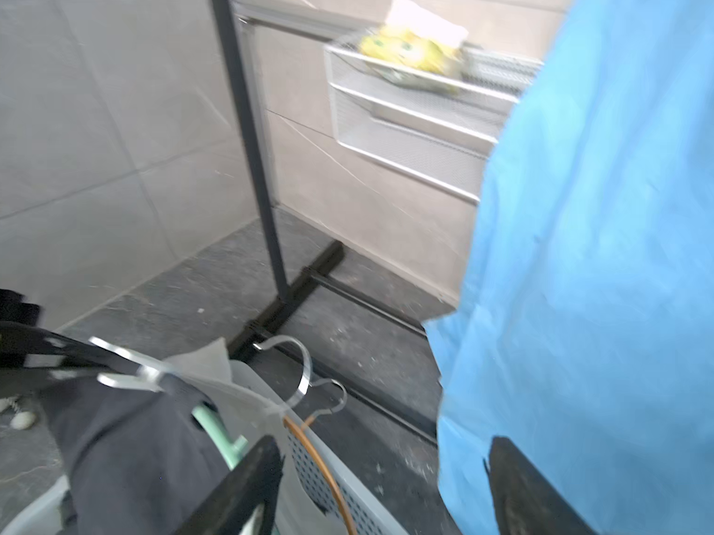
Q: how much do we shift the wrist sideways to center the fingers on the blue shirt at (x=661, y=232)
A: right by 8.6 in
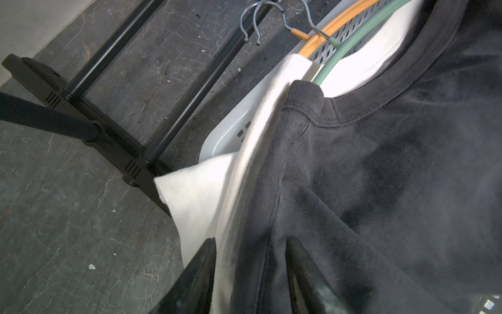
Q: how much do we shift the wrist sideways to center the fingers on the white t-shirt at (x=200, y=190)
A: left by 1.4 in
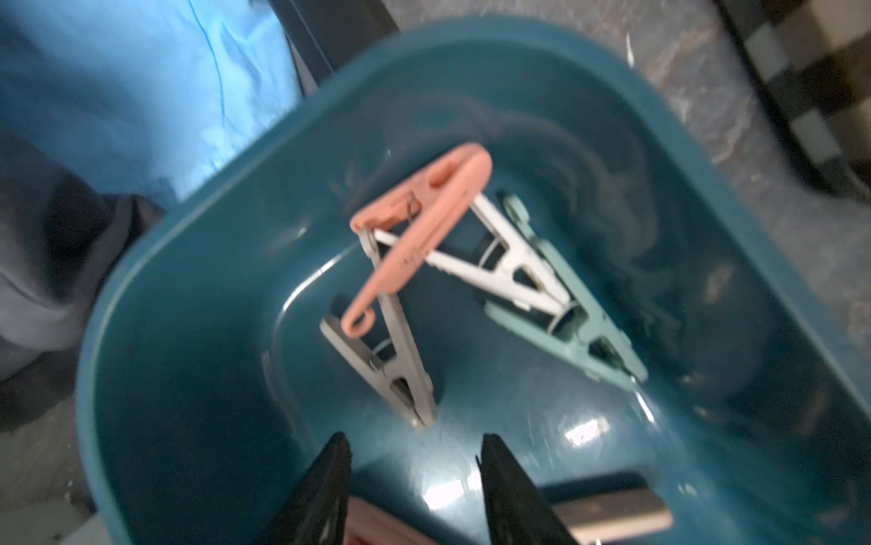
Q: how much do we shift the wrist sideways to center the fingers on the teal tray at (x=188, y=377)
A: left by 3.1 in
